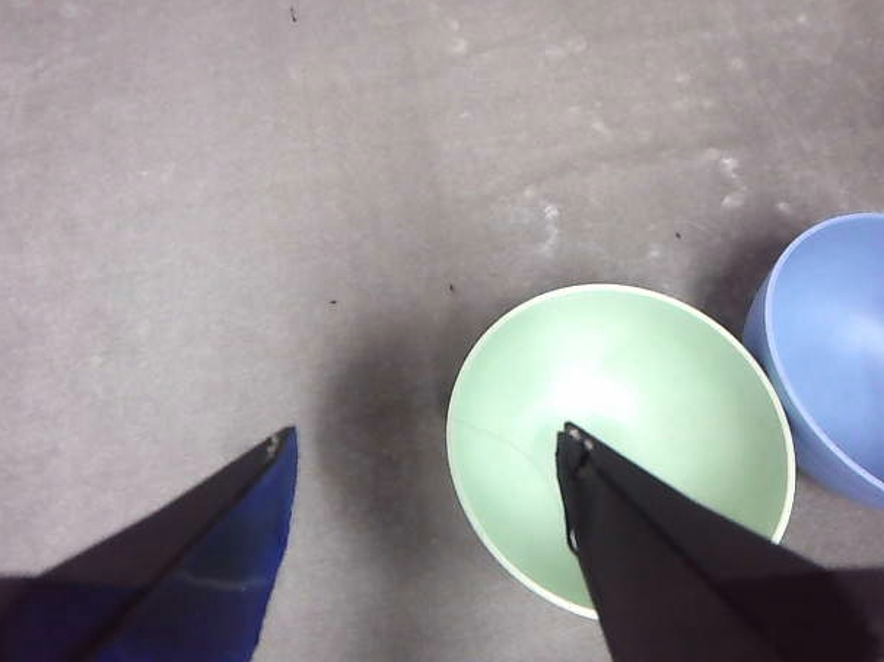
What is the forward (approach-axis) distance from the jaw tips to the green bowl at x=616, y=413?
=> That'd be 209 millimetres.
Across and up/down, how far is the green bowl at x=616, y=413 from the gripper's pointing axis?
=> Go 104 millimetres right and 109 millimetres down.
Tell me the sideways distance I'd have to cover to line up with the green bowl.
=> 104 millimetres right, roughly.
